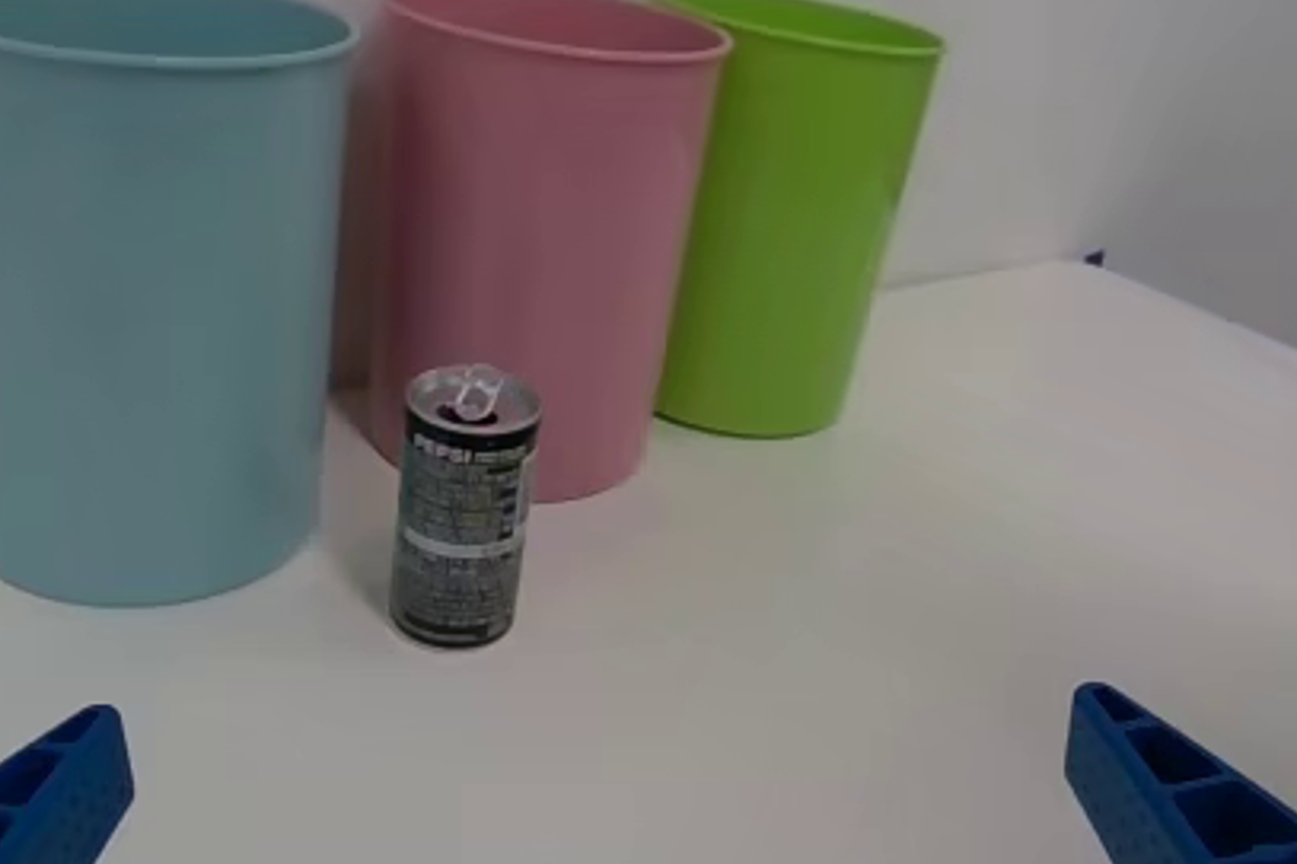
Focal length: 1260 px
- Which side edge, left or right, could the light blue bin at [135, 240] reach with the shorter sideways trip?
- left
- If you wanted to hide one of these under the other, which would go underneath, the can at [470, 454] or the light blue bin at [135, 240]?
- the can
- Answer false or true: the light blue bin at [135, 240] would be the shorter one if set beside the can at [470, 454].
- false
